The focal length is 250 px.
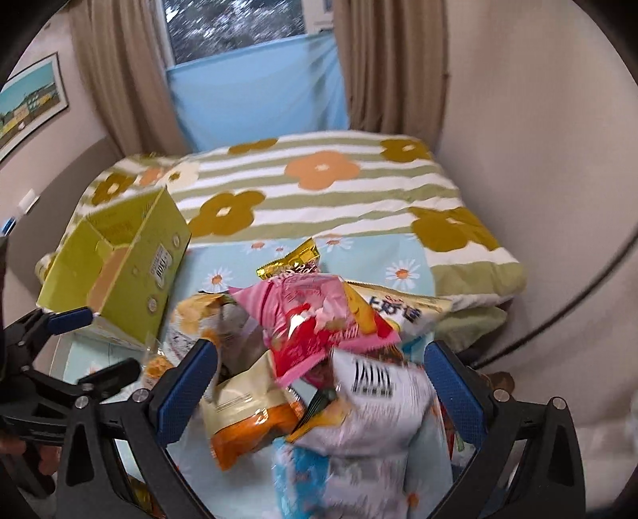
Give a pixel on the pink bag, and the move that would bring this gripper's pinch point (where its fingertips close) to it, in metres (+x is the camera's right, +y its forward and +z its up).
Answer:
(319,319), offset (-0.001, 0.046, 0.003)

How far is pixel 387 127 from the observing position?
1172mm

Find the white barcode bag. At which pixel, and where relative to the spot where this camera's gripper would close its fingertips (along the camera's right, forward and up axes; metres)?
(375, 403), offset (0.037, 0.018, -0.052)

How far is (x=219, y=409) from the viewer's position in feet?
0.675

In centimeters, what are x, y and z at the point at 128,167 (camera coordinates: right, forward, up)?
(-118.7, 106.8, 65.1)

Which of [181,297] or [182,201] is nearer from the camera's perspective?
[181,297]

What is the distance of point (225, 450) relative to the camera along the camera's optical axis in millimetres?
187

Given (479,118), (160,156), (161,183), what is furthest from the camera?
(160,156)

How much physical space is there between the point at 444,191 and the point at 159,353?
2.945ft

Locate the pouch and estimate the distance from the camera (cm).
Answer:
(251,419), 19.7 cm

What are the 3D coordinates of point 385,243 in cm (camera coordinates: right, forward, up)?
(10.9, 39.1, 4.8)

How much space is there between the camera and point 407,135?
1.178m

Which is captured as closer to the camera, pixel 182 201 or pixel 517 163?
pixel 517 163

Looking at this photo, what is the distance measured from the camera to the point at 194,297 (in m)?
0.223

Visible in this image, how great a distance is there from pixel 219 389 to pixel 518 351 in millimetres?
815

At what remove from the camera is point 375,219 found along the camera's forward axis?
0.657 meters

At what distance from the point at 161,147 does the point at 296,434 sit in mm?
1810

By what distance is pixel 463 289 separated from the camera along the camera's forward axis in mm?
475

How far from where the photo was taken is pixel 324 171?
0.885 meters

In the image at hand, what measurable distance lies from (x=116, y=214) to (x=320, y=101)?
129.1cm
